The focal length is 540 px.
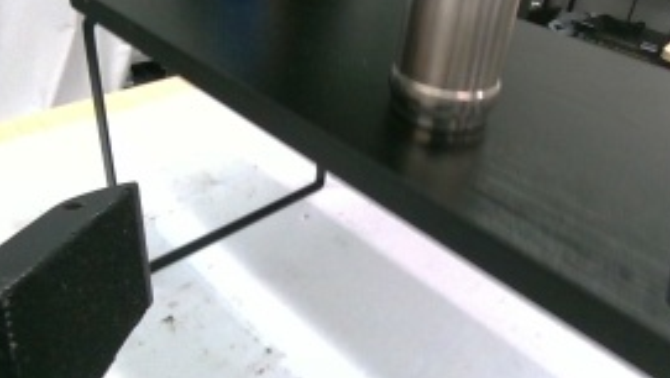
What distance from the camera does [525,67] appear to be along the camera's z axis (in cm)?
26.0

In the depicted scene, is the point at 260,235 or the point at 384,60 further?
the point at 260,235

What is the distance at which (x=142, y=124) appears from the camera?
1.985 ft

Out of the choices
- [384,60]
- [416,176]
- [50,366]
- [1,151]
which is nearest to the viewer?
[50,366]

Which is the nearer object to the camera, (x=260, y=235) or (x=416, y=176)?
(x=416, y=176)

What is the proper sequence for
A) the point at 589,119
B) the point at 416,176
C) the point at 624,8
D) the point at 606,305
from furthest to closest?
the point at 624,8
the point at 589,119
the point at 416,176
the point at 606,305

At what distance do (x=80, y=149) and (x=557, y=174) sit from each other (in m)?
0.504

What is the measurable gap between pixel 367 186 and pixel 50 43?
1772 millimetres

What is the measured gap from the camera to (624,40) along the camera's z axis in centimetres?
267.2

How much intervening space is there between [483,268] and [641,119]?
0.403 feet

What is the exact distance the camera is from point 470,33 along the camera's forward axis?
0.174m

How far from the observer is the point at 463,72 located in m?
0.182

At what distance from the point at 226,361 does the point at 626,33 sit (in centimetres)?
300.1

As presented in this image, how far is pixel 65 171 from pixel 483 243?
476 millimetres

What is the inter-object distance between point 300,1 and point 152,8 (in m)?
0.084

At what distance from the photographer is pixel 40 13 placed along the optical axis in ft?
5.278

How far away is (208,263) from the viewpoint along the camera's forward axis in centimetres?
43.8

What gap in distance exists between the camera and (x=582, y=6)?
3.008 metres

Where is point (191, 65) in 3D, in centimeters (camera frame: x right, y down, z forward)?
(-6.3, -5.5, 23.7)

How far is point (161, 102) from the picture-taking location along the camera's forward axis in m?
0.651

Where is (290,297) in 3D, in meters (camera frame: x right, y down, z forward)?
(-0.033, 0.083, 0.416)

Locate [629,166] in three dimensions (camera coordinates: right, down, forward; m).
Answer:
(0.108, -0.008, 0.191)

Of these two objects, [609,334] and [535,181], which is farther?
[535,181]
